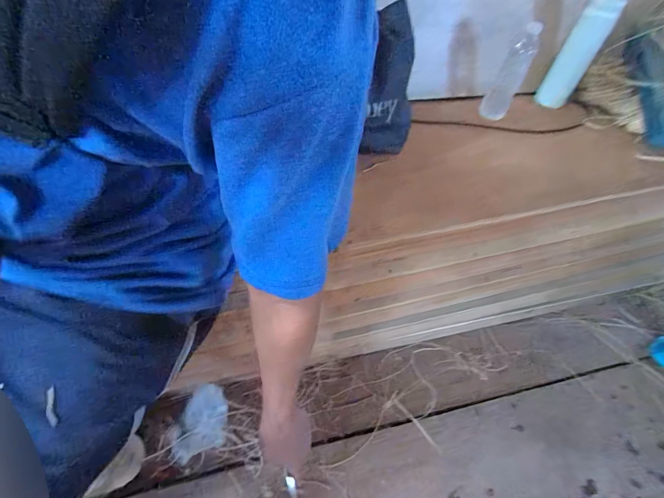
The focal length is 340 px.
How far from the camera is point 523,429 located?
67.0cm

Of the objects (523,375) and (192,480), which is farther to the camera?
(523,375)

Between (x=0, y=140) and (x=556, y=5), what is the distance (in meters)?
1.099

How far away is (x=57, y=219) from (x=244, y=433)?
50.6 centimetres

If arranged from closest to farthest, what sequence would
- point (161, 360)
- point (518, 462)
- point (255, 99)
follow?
1. point (255, 99)
2. point (161, 360)
3. point (518, 462)

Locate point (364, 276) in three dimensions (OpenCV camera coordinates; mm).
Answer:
(54, 46, 569)

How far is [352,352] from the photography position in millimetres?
730

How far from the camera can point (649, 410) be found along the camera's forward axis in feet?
2.348

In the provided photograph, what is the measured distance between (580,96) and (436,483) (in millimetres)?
964

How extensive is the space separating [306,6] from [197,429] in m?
0.649

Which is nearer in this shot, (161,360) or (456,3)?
(161,360)

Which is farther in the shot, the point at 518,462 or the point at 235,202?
the point at 518,462

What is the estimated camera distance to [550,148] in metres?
0.912

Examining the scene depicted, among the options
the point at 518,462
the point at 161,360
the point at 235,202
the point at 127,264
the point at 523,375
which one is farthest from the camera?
the point at 523,375

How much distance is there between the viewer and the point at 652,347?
31.91 inches

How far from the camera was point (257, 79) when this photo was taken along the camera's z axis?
23.2 cm

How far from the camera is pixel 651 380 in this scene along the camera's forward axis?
2.490 ft

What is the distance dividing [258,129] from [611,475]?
34.00 inches

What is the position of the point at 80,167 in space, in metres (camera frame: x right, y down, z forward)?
(-0.184, -0.060, 0.250)

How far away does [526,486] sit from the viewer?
0.605m

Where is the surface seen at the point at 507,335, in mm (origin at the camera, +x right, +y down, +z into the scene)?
(414, 204, 809)

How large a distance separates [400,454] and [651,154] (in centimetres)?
82.6

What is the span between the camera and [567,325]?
2.751 ft
